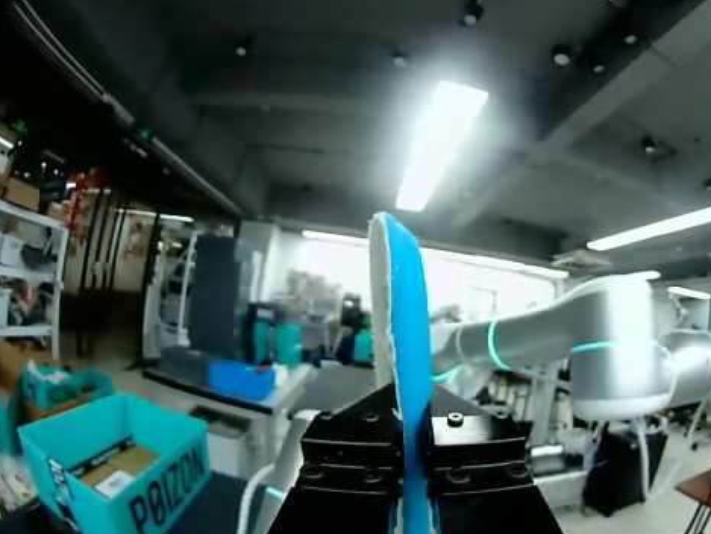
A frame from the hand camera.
<question>the spot at (507, 135) or the spot at (579, 299) nearer to camera</question>
<answer>The spot at (579, 299) is in front.</answer>
<question>How far is the spot at (214, 153) away from the spot at (214, 427), in metres?</question>
<answer>About 3.35 meters, straight-line.</answer>
<question>How far away does the spot at (666, 131) sit from the point where this was shot, in metres?</question>
<answer>I'd say 1.70 meters.</answer>
<question>Find the distance between the spot at (602, 100) and the camera. (in metres)</question>
<answer>1.47 meters.</answer>
